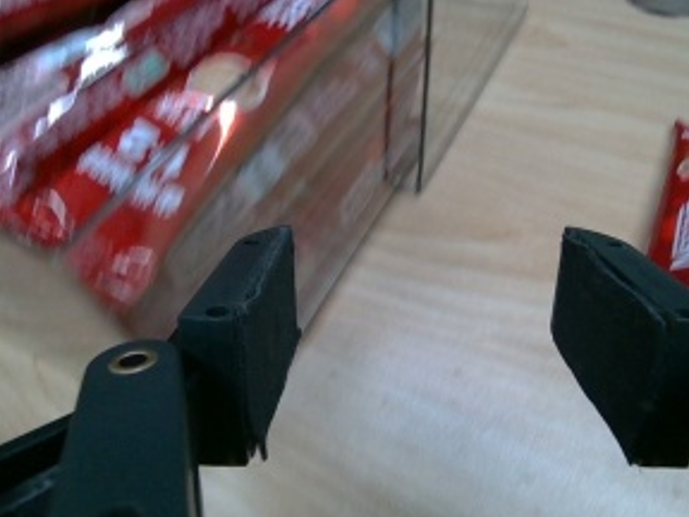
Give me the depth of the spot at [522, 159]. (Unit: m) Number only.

0.234

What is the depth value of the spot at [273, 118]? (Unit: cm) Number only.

12.2

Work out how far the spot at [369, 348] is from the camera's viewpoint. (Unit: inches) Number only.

6.9

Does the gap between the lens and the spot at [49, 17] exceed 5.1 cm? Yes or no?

Yes.

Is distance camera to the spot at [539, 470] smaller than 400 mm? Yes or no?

Yes.

